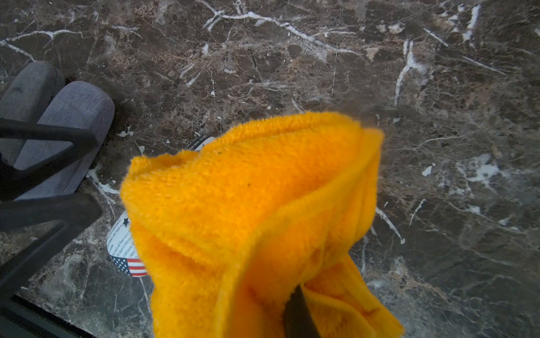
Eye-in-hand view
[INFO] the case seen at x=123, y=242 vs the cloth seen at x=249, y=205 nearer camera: cloth
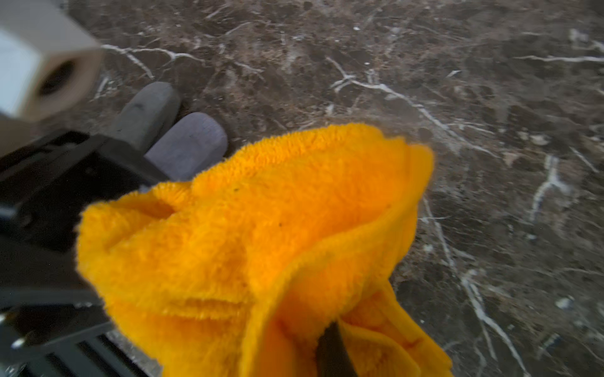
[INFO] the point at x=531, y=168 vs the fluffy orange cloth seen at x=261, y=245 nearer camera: fluffy orange cloth seen at x=261, y=245
